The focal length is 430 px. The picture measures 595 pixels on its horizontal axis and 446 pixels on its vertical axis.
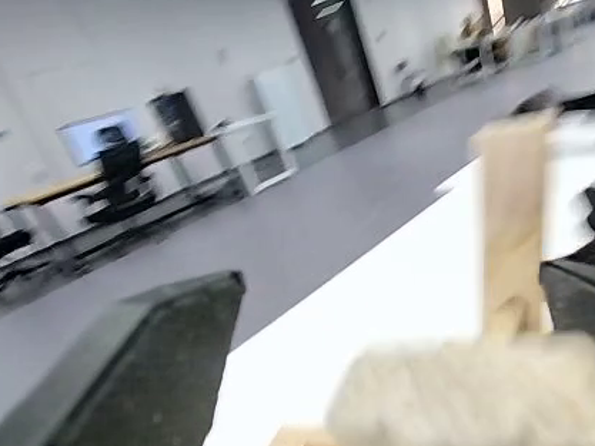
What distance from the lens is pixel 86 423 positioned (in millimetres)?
57

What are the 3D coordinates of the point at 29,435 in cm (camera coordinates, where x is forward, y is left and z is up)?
(5.4, 3.1, -2.5)

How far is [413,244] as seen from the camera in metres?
0.69

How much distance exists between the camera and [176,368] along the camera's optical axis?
0.07 m

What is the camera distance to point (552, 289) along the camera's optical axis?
7.6 cm

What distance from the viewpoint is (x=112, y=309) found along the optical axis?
7.4 cm

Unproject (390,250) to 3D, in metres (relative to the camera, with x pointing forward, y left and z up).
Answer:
(0.690, -0.152, -0.044)

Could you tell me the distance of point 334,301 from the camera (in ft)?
1.94

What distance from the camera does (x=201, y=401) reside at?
0.08 meters

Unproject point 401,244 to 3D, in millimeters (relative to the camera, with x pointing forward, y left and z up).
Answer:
(702, -174, -35)

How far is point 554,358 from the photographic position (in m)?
0.07

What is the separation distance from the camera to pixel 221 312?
8.9 centimetres
